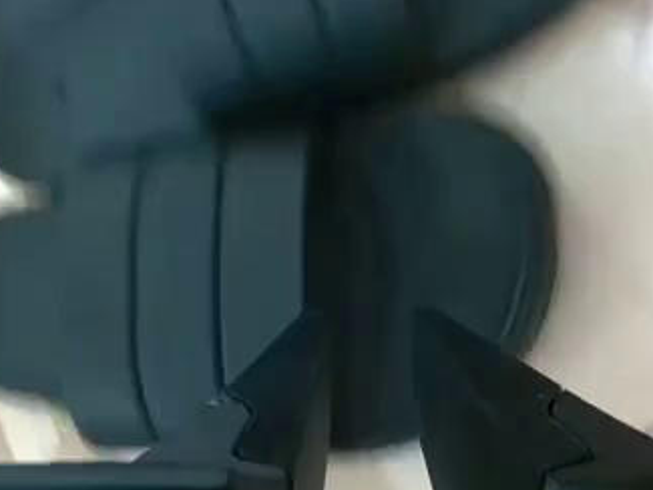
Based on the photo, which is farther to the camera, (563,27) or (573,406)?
(563,27)

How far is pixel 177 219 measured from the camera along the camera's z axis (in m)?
0.175

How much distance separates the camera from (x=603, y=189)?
178 mm

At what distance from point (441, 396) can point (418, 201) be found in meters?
0.096

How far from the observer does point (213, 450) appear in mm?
61

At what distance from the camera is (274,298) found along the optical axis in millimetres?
167

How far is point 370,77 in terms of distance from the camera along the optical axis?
6.93 inches

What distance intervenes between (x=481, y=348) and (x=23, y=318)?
0.211 metres

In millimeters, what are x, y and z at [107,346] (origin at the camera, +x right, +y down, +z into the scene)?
(-61, 28, 180)

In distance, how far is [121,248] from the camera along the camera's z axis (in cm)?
17.8

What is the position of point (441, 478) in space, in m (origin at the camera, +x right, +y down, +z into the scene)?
(0.016, 0.032, 0.092)

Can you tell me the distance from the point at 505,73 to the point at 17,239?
0.190 m

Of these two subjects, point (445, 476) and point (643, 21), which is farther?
point (643, 21)

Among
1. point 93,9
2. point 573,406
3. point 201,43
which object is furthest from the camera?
point 93,9

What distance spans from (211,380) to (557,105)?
122 mm

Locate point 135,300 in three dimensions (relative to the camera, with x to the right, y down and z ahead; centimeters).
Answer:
(-5.2, 1.5, 17.7)

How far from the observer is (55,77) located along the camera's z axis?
9.78 inches

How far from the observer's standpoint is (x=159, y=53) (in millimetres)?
220

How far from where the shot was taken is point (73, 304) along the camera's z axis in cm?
18.3

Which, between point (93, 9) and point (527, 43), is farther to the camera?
point (93, 9)

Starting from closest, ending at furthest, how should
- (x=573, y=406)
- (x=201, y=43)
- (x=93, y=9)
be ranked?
(x=573, y=406), (x=201, y=43), (x=93, y=9)

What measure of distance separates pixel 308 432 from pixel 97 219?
0.429 ft

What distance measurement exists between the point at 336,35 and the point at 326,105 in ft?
0.077
